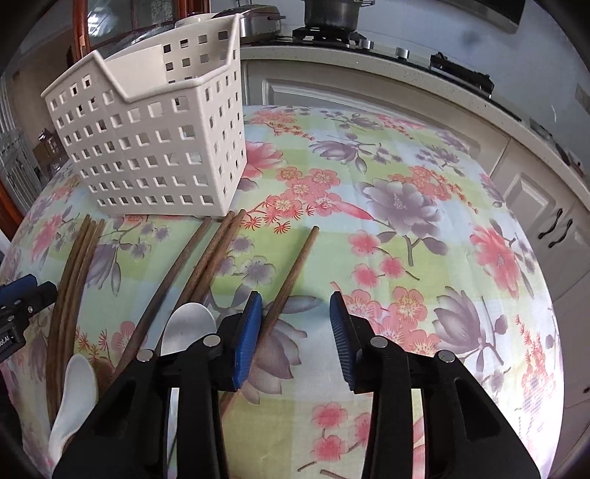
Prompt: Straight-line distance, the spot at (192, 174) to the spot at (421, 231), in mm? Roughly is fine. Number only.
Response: 181

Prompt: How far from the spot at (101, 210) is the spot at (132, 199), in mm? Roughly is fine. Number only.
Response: 80

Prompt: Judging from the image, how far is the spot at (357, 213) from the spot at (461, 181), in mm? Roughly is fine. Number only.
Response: 180

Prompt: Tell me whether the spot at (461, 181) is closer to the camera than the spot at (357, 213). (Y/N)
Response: N

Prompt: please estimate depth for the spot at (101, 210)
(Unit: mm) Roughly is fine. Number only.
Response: 178

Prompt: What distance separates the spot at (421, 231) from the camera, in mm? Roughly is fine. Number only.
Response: 172

